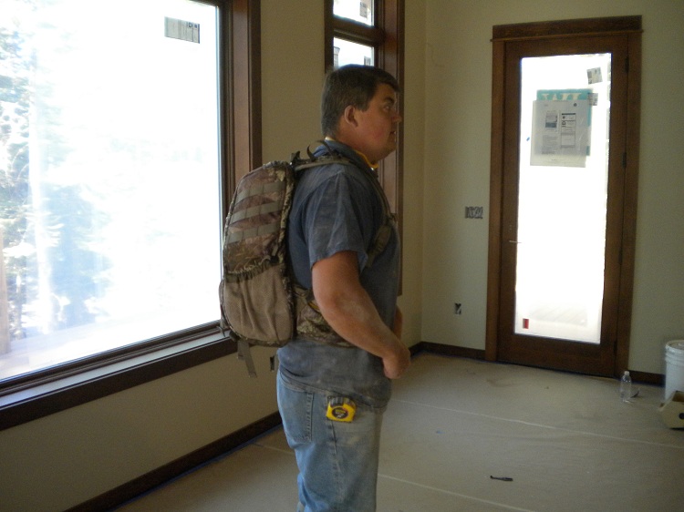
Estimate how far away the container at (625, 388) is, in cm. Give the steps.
Edge pixels: (626, 370), (626, 402)
Actual size ≈ 20.9 cm
Size in the image = 402 - 370 = 32 px
Focal length ≈ 690 px
Depth = focal length × actual size / size in the image = 690 × 20.9 / 32 = 450.7 cm
